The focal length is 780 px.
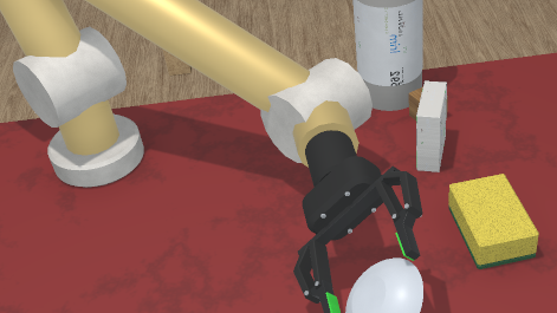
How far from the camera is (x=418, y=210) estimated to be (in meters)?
0.682

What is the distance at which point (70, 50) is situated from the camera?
3.011ft

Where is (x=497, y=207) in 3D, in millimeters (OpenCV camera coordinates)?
(237, 55, 824)

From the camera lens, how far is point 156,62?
2.703 m

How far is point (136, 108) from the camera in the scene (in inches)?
43.92

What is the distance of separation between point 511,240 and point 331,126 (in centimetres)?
22.2

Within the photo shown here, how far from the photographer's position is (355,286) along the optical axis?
685mm

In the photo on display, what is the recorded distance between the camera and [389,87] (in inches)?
40.13

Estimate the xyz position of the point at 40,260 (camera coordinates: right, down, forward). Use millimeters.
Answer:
(-266, 118, 903)

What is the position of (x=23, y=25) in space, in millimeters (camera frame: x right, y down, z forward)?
(-281, -145, 900)

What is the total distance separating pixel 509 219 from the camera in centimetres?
80.9

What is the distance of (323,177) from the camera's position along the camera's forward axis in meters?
0.777

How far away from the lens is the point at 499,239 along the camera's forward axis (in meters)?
0.788
